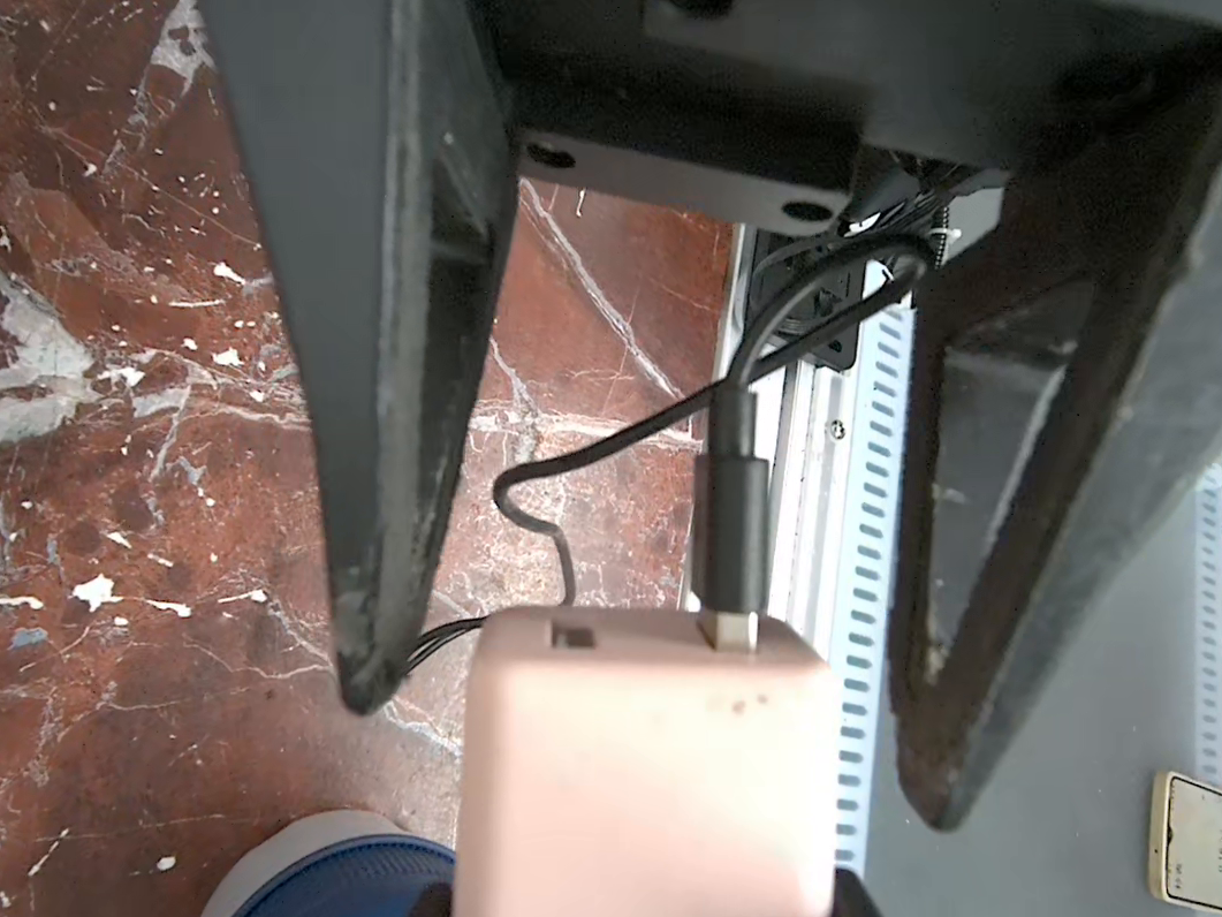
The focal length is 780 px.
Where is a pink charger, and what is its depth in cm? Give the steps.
Position in the image: (650, 766)
Edge pixels: (458, 854), (833, 868)
Apparent size = √((833 − 458)² + (868 − 854)²) = 375 px
Actual size ≈ 3.9 cm
Distance = focal length × actual size / apparent size = 780 × 3.9 / 375 = 8.1 cm
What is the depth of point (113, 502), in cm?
24.8
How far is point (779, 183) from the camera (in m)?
0.11
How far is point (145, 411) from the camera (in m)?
0.26
